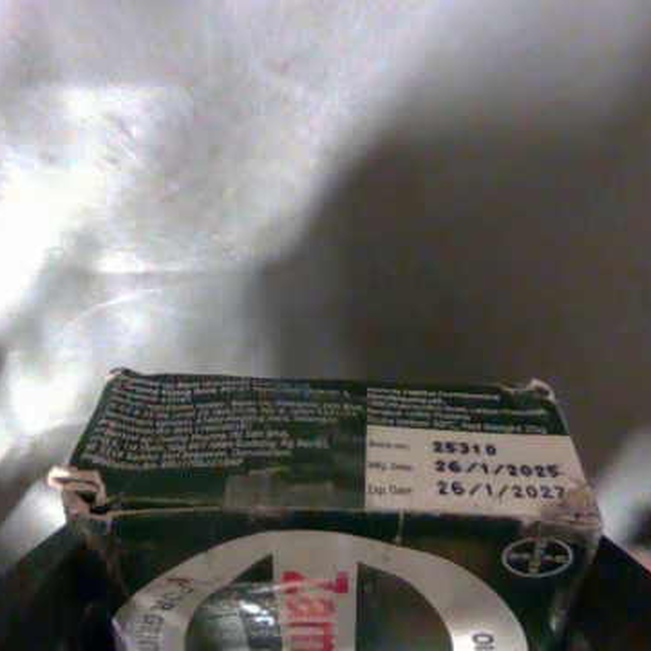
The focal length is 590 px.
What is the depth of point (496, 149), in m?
0.09
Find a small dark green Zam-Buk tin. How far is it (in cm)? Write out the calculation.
Pixel: (311, 514)
Edge pixels: (67, 509), (595, 509)
Span in pixels = 595 − 67 = 528 px
Actual span ≈ 5.7 cm
Depth = focal length × actual span ÷ span in pixels = 590 × 5.7 ÷ 528 = 6.4 cm
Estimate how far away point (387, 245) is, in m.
0.10
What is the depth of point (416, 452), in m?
0.07
